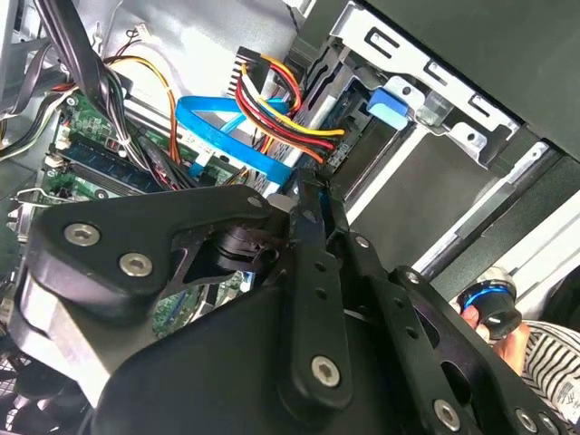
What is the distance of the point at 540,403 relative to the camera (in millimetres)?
85

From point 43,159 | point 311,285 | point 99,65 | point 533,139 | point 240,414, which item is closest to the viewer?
point 240,414

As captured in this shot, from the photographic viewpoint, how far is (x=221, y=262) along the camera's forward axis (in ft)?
0.354

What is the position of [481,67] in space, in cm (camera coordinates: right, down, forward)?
(6.6, -5.0, 12.1)

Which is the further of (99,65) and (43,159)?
(43,159)

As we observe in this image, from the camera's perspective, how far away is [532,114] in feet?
0.424

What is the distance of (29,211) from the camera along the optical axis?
305 millimetres

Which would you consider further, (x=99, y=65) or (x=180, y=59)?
(x=180, y=59)

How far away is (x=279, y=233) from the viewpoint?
4.53 inches

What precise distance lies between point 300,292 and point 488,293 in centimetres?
37.4

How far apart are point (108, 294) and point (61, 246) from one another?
0.50 inches

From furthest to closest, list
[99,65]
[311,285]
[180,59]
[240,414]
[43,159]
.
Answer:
[43,159] → [180,59] → [99,65] → [311,285] → [240,414]

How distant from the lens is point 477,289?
1.269 ft

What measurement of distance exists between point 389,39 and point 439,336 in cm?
9.5

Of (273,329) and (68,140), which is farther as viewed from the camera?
(68,140)

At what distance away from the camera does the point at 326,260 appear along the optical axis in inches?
3.71

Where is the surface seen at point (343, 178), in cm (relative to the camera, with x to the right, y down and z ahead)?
(2.5, -1.7, 16.6)

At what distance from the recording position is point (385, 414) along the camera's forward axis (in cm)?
6.8

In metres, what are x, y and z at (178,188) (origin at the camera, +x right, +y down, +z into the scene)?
(-0.077, -0.019, 0.251)

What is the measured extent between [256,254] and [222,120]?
0.699 ft

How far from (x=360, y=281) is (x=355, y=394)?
40 millimetres

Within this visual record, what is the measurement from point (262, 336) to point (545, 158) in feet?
0.450

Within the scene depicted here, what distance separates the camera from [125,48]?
0.860 ft
